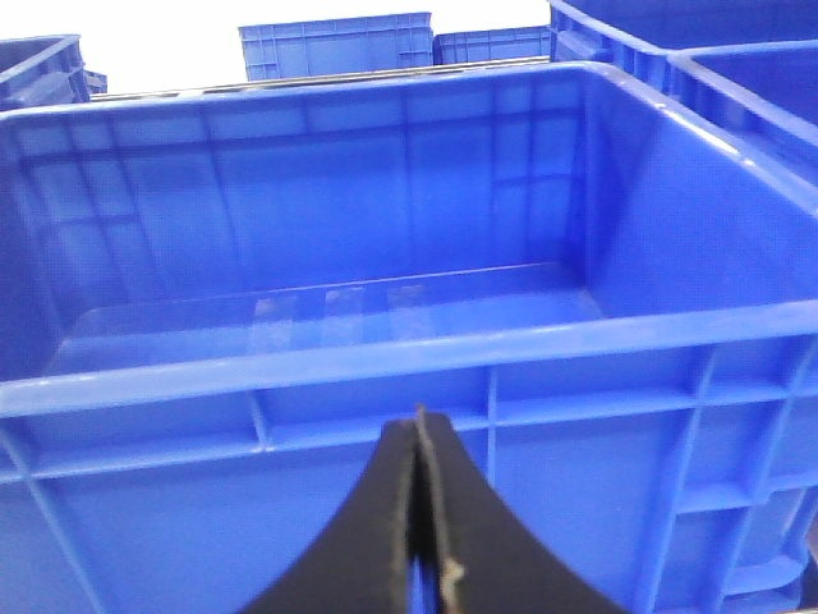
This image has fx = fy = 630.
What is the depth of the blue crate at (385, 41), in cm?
139.1
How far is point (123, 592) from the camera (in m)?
0.221
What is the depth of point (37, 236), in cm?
44.9
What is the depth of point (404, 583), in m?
0.067
